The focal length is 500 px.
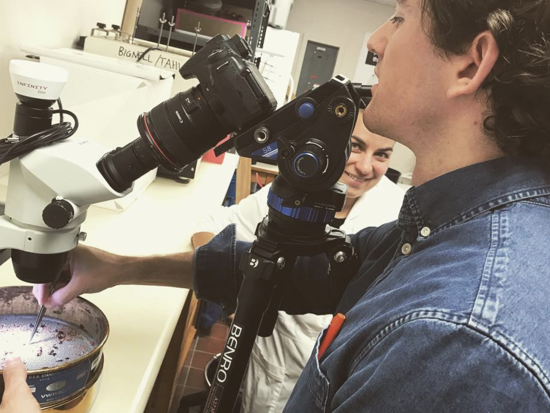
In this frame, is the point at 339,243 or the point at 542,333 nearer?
the point at 542,333

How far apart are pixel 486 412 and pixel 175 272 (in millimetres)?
728

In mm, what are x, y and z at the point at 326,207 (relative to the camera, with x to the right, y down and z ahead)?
(77, 2, 753)

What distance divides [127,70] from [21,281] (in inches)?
27.2

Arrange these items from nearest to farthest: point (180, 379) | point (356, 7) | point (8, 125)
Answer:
point (8, 125) → point (180, 379) → point (356, 7)

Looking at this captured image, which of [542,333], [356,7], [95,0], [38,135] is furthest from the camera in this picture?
[356,7]

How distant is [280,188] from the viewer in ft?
2.47

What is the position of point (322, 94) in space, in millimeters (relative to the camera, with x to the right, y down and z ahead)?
(67, -159, 708)

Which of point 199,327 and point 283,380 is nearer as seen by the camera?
point 283,380

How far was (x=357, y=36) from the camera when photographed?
22.3 feet

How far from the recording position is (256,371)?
1506 millimetres

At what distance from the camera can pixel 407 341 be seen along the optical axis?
1.67 ft

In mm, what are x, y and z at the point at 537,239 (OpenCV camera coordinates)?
(300, 38, 578)

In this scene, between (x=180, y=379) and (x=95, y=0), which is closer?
(x=95, y=0)

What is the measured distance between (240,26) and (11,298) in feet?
6.85

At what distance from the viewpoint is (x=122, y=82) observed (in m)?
1.42

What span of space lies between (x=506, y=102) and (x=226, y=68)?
0.39 metres

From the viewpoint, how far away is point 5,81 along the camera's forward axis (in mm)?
1371

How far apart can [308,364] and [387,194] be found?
45.7 inches

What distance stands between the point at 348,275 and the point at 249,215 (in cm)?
80

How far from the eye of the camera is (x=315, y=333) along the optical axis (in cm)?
146

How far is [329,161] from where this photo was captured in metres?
0.70

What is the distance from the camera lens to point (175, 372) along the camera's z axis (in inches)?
64.3
